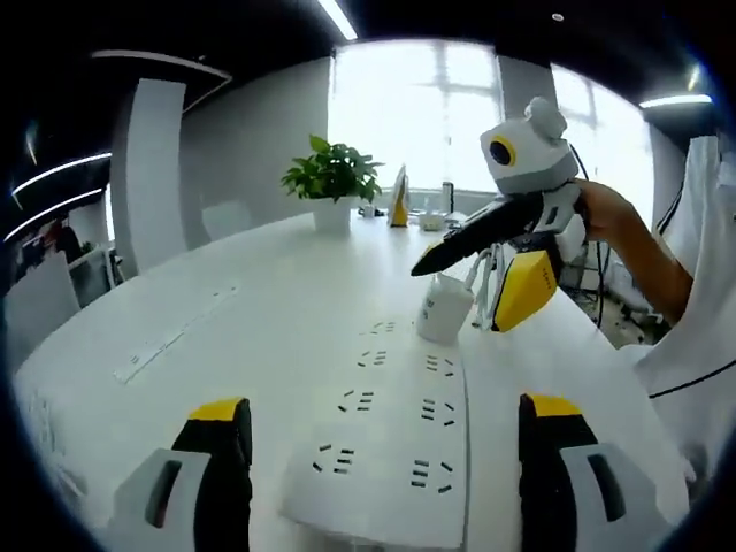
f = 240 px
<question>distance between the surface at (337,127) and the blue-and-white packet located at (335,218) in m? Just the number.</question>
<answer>Not in this picture</answer>
<question>is there a potted plant here
Write 1 for yes and 0 for no.</question>
<answer>1</answer>
<question>For this image, determine the depth of the surface at (576,274). Give it in m. Just the number.</question>
<answer>2.0</answer>
<question>Estimate, in the real 3D scene, the distance from the surface at (365,112) to the surface at (372,290). Give it in m. Just the number.</question>
<answer>2.3</answer>
